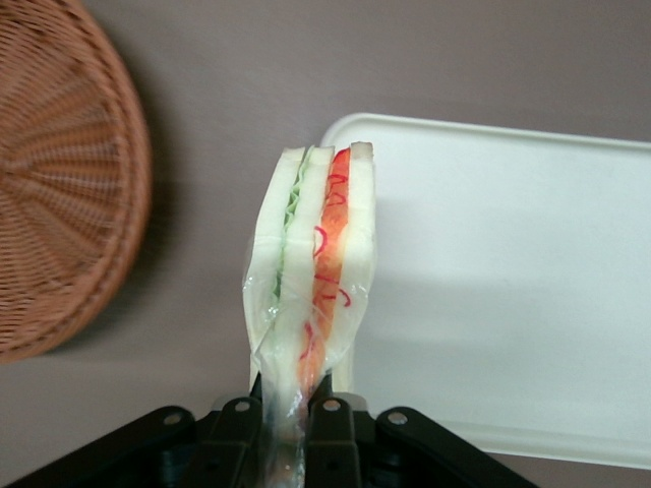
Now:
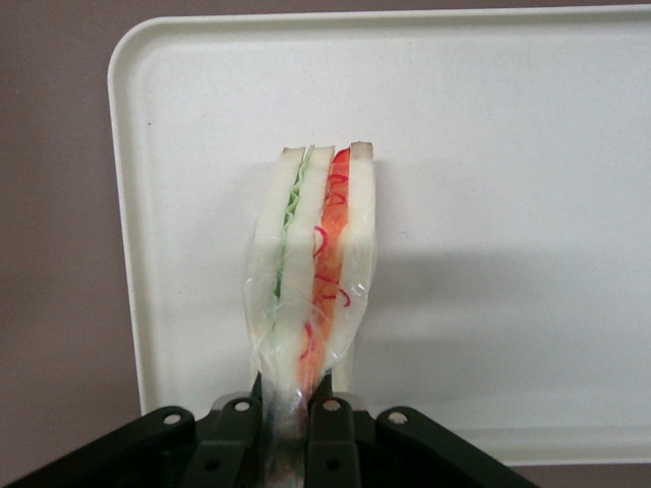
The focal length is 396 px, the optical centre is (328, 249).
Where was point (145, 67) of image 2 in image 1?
[344, 141]
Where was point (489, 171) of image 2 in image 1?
[573, 244]
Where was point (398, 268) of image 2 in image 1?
[497, 305]
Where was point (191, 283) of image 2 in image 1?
hidden
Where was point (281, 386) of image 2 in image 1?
moved
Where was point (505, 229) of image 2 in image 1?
[578, 286]
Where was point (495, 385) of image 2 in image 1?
[555, 399]
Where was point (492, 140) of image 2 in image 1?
[579, 223]
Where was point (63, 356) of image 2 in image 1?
[241, 337]
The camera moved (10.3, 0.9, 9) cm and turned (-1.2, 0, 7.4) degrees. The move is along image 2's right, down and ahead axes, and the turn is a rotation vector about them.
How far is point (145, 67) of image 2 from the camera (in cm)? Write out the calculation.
In image 1: (344, 141)
Lens distortion: small
With the camera's turn undone = (344, 141) rotated by (1.2, 0, -7.4) degrees = (329, 131)
Disparity in x = 329 - 145 = 184 px
Pixels from centre = 329 - 328 = 1 px
Depth = (focal length * move right - pixels from centre * move ahead) / disparity = (396 * 10.3 - 1 * 9) / 184 = (4078.8 - 9) / 184 = 4069.8 / 184 = 22.1 cm
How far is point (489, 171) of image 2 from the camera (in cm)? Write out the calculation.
In image 1: (573, 244)
Lens distortion: small
With the camera's turn undone = (573, 244) rotated by (1.2, 0, -7.4) degrees = (570, 204)
Disparity in x = 570 - 489 = 81 px
Pixels from centre = 570 - 328 = 242 px
Depth = (focal length * move right - pixels from centre * move ahead) / disparity = (396 * 10.3 - 242 * 9) / 81 = (4078.8 - 2178) / 81 = 1900.8 / 81 = 23.5 cm
